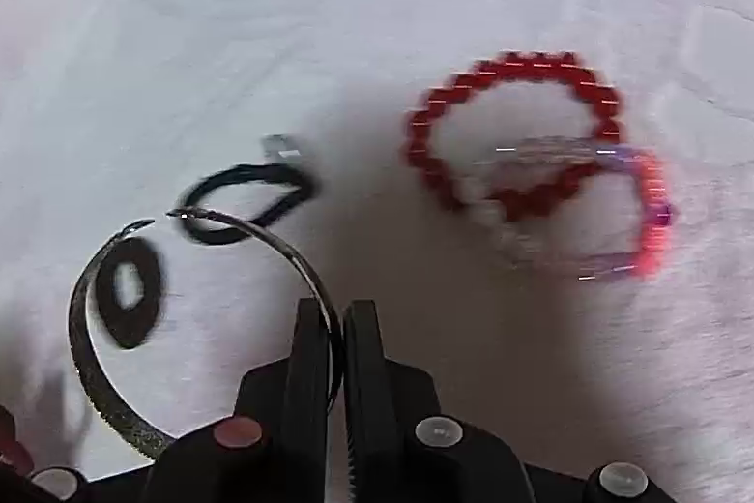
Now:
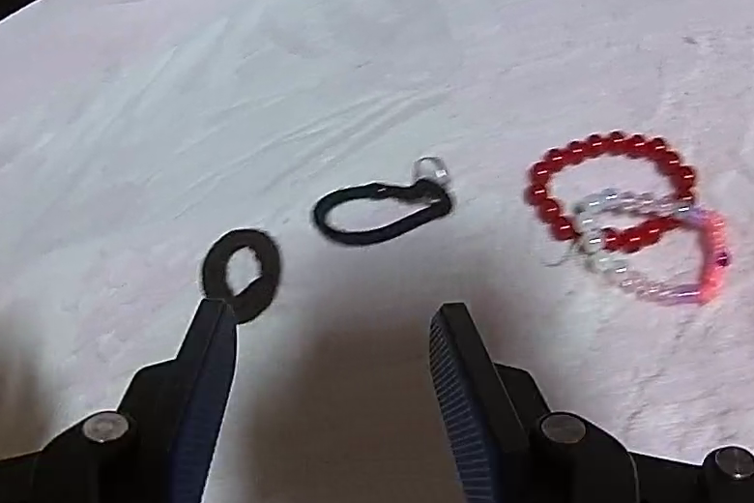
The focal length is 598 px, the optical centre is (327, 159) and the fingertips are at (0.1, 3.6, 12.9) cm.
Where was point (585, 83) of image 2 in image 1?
out of view
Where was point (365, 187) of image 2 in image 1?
[231, 170]
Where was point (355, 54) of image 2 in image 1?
[219, 4]
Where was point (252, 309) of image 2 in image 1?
[143, 327]
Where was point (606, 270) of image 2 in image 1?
[512, 245]
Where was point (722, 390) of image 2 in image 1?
[672, 398]
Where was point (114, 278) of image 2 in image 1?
[32, 304]
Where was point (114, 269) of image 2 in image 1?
[29, 294]
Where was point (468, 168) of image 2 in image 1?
[337, 130]
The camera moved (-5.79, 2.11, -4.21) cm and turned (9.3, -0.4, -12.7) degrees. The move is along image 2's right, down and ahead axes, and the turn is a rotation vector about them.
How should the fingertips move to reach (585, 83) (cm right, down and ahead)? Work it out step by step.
Match in image 1: out of view, so can't triangulate
Estimated depth ≈ 25.9 cm
Right of the camera ≈ 12.1 cm
Down from the camera ≈ -3.6 cm
From the fingertips = (right, down, depth) − fingertips = (12.1, -3.6, 25.9) − (0.1, 3.6, 12.9) = (12.0, -7.2, 13.0) cm
Between the fingers? no
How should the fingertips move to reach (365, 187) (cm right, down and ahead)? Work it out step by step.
Match in image 1: (231, 170)
Lens distortion: small
With the camera's turn undone = (231, 170) rotated by (-9.3, 0.4, 12.7) degrees = (223, 246)
Shift in x = 223 − 365 = -142 px
Pixels from centre = 223 − 327 = -104 px
Depth = (focal length × move right − pixels from centre × move ahead) / shift = (598 × (-5.79) − (-104) × (-4.21)) / (-142) = (-3462.42 − 437.84) / (-142) = -3900.26 / (-142) = 27.5 cm
Right of the camera = (x − centre x) × depth / focal length = (365 − 327) × 27.5 / 598 = 1.7 cm
Down from the camera = (y − centre y) × depth / focal length = (187 − 159) × 27.5 / 598 = 1.3 cm
From the fingertips = (right, down, depth) − fingertips = (1.7, 1.3, 27.5) − (0.1, 3.6, 12.9) = (1.6, -2.3, 14.6) cm
Between the fingers? no
